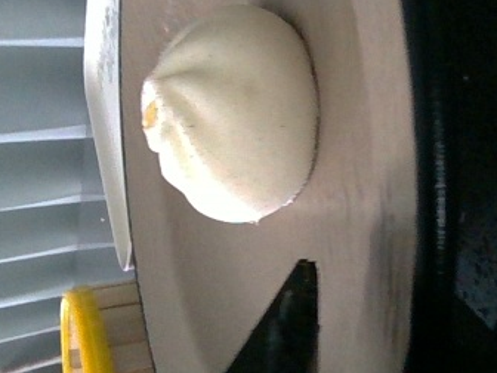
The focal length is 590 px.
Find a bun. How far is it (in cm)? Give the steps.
Position in the image: (231, 116)
Opposite edges: (193, 25), (280, 208)
Size in pixels = sqrt((280 - 193)**2 + (208 - 25)**2) = 203 px
True size ~ 5.1 cm
Depth = focal length * true size / size in pixels = 590 * 5.1 / 203 = 14.8 cm
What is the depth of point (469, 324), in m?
0.08
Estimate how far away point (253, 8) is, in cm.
15.3
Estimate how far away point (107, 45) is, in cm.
57.3
